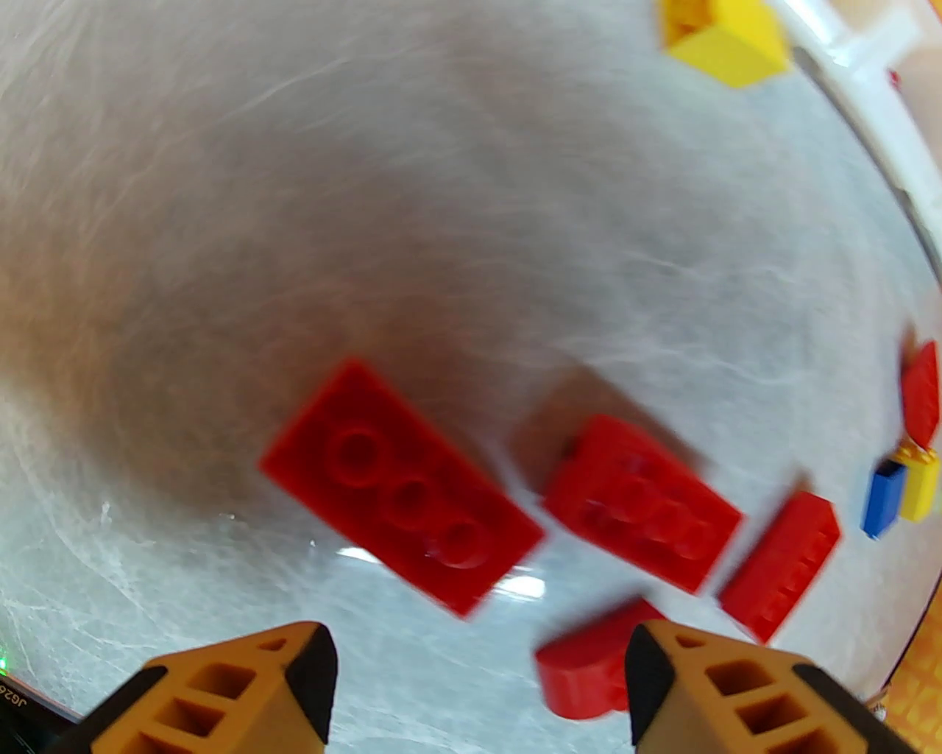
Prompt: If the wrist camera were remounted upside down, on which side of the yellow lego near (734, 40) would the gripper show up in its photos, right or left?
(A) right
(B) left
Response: A

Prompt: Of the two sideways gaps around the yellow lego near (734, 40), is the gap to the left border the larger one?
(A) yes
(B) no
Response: A

